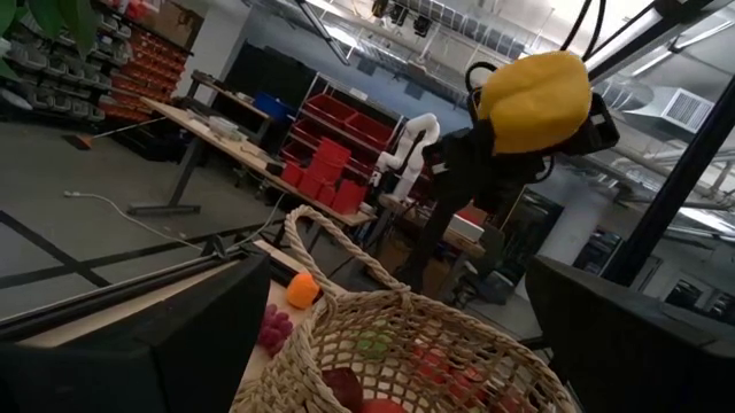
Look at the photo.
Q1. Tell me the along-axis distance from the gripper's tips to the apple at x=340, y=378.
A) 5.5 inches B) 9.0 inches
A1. B)

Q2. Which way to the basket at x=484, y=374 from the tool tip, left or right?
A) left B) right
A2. B)

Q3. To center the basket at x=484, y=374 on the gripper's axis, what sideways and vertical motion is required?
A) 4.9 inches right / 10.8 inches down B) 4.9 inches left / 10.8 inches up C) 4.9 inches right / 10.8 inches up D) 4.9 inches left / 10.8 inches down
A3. A)

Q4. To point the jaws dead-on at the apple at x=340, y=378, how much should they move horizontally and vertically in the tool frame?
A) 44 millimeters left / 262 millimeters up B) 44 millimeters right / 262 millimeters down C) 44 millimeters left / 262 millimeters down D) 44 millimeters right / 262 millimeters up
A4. C)

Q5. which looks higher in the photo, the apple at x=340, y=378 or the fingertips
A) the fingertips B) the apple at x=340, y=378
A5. A)

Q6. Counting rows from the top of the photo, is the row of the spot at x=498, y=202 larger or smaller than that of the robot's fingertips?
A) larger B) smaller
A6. B)

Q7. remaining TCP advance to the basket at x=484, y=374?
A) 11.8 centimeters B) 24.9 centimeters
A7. B)

